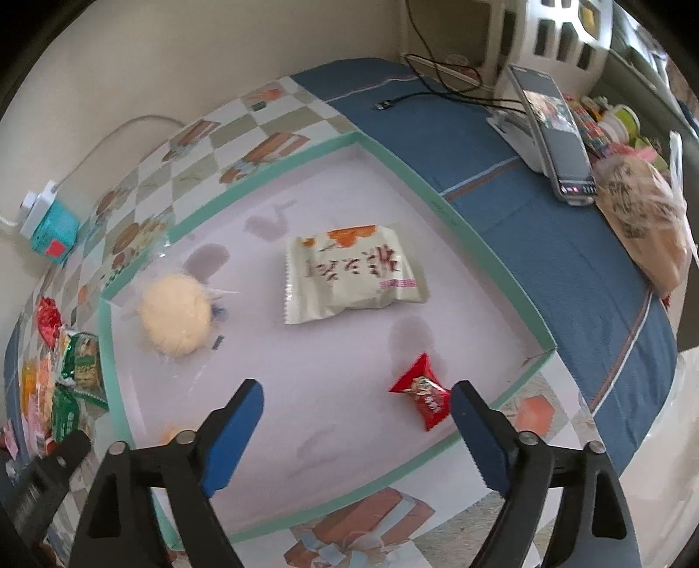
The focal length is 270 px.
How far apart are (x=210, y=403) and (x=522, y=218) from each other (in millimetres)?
285

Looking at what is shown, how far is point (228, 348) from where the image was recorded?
17.1cm

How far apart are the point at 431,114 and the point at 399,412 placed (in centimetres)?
31.5

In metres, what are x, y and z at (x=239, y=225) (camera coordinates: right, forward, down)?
(-0.098, 0.207, -0.071)

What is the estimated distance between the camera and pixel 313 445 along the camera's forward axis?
0.14 m

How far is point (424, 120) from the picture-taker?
0.24 m

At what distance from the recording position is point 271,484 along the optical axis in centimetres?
13.8

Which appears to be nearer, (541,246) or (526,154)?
(541,246)

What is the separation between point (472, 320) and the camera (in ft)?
0.53

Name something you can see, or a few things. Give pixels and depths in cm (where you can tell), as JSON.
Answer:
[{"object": "phone", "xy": [557, 136]}, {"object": "cream packet", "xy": [352, 273], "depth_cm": 15.9}, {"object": "blue cloth", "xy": [546, 227], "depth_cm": 18.5}, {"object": "small red candy", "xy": [423, 393], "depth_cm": 13.4}, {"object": "round yellowish bun", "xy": [175, 319], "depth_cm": 14.6}, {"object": "shallow tray", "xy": [437, 202], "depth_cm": 17.0}]

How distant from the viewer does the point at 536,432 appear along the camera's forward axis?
0.13 metres

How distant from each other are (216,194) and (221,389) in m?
0.19

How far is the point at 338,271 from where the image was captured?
161 mm

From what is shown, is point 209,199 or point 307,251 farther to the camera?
point 209,199

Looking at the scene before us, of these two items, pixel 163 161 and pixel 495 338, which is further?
pixel 163 161

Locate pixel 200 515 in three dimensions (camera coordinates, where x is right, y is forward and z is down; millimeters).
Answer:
(-34, 39, 46)

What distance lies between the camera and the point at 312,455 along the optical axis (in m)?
0.14

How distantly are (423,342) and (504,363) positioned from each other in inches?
2.22
